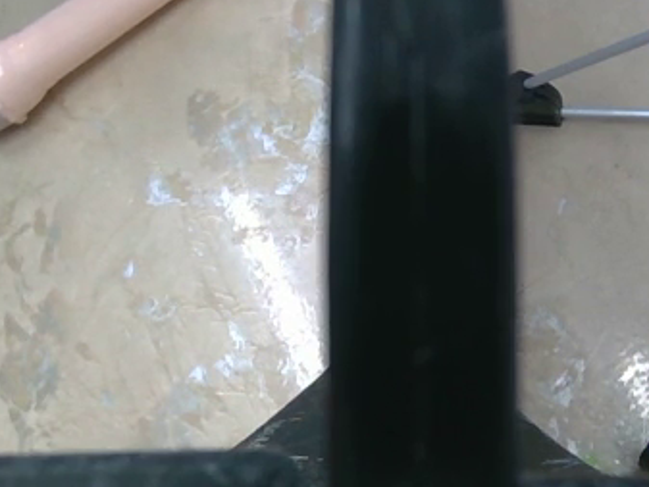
Input: Can you tell how far the point at (158, 189) is from the camera? (in m)
Output: 0.443 meters
Input: What's the range from the camera to the point at (158, 51)? (in m)
Output: 0.478 meters
Input: Please tell me the depth of the point at (266, 216) as seen from the camera. (in m)
Output: 0.412 meters
Input: Taking 0.19 meters as the threshold, is the point at (193, 345) beyond it from the camera? Reply YES or NO.
Output: YES
Input: How far away does the point at (170, 143) sit from the point where this was shot? (in m)
Output: 0.451 meters
Input: Measure the point at (158, 189) to the point at (170, 143), straight line. (in m)
Output: 0.029 meters
Input: How far is the point at (530, 395) from me, looking through this camera? (in m)
Output: 0.332 meters
